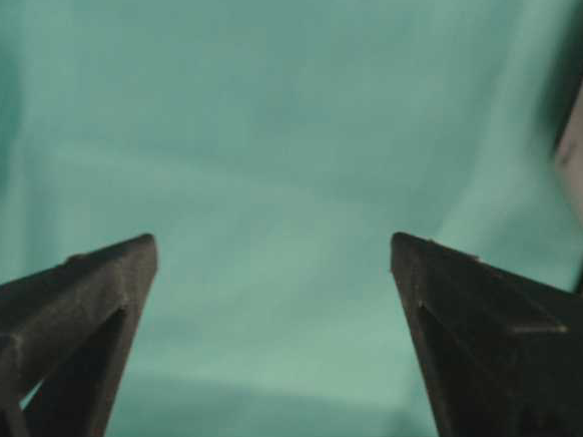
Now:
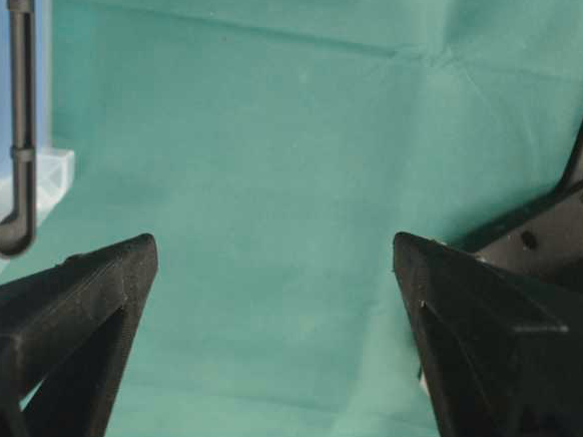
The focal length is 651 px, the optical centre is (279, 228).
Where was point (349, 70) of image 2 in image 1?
out of view
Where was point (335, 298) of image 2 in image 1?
[458, 63]
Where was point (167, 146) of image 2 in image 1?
out of view
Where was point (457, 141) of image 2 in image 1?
out of view
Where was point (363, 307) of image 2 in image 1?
[489, 76]
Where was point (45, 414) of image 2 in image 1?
on the gripper
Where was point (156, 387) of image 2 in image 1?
[246, 176]
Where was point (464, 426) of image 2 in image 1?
on the gripper
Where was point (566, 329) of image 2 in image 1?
on the gripper
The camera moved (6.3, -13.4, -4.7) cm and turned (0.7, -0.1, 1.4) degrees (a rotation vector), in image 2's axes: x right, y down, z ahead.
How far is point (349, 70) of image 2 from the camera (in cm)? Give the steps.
Same point in image 1: out of view, so can't triangulate
Depth ≈ 35.5 cm
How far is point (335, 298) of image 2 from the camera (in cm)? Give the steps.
Same point in image 1: (458, 63)
Lens distortion: small
With the camera's turn undone = (458, 63) rotated by (-0.7, 0.1, -1.4) degrees = (455, 67)
Parallax in y = 67 - 298 = -231 px
Pixels from centre = 67 - 228 = -161 px
Depth = (focal length × move down - pixels from centre × move ahead) / parallax = (651 × (-13.4) - (-161) × (-4.7)) / (-231) = (-8723.4 - 756.7) / (-231) = -9480.1 / (-231) = 41.0 cm
